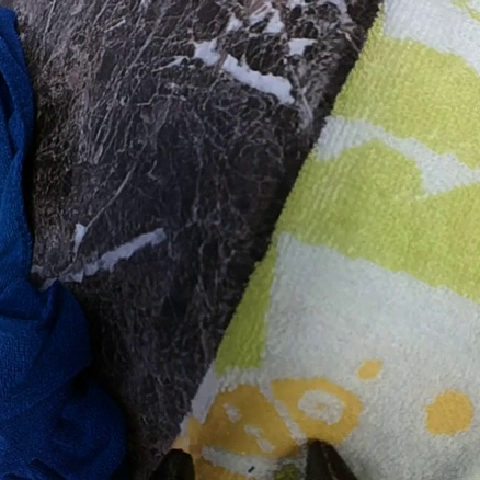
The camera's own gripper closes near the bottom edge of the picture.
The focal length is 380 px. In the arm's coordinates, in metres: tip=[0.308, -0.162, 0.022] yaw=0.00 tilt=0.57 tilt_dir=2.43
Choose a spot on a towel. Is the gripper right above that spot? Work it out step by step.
Towel: pixel (14, 404)
Going straight down, the gripper lands at: (251, 463)
Error right in the image ≈ -0.081 m
Error up in the image ≈ 0.006 m
Image right, in the arm's axes = (cos(yaw), sin(yaw)) = (cos(0.00), sin(0.00)) = (1.000, 0.000)
Image up, in the arm's axes = (-sin(yaw), cos(yaw)) = (0.000, 1.000)
Move = error right * image right + error up * image up = -0.081 * (1.000, 0.000) + 0.006 * (0.000, 1.000) = (-0.081, 0.006) m
Goal = tip + move = (0.308, -0.162) + (-0.081, 0.006) = (0.227, -0.156) m
Distance to move = sqrt((-0.081)^2 + 0.006^2) = 0.081 m
Lined up (within 0.02 m)? 0.081 >= 0.02, so no
